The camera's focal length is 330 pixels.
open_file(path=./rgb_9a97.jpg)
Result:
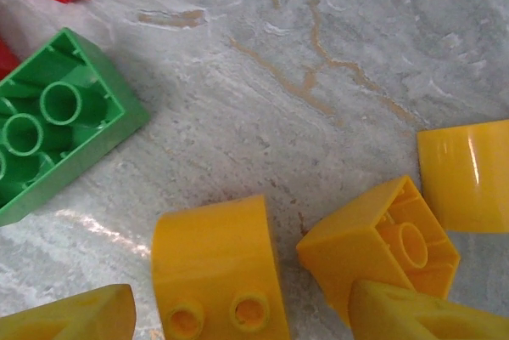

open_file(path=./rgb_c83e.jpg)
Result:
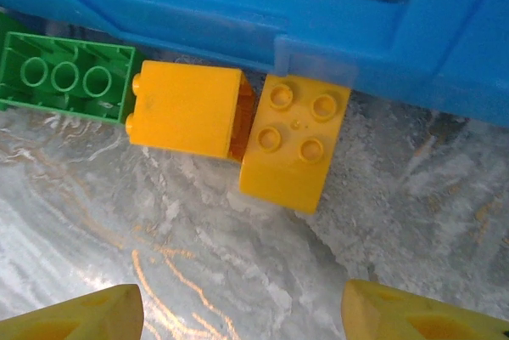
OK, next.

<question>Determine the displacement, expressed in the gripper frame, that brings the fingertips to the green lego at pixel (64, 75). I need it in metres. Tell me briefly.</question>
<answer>Roughly 0.078 m left, 0.049 m up and 0.081 m forward.</answer>
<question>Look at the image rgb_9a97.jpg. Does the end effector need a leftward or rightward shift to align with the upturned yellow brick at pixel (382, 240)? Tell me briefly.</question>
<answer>Right, as far as I can tell.</answer>
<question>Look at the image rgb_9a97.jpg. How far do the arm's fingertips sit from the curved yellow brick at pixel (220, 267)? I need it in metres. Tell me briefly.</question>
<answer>The curved yellow brick at pixel (220, 267) is 0.019 m away.</answer>
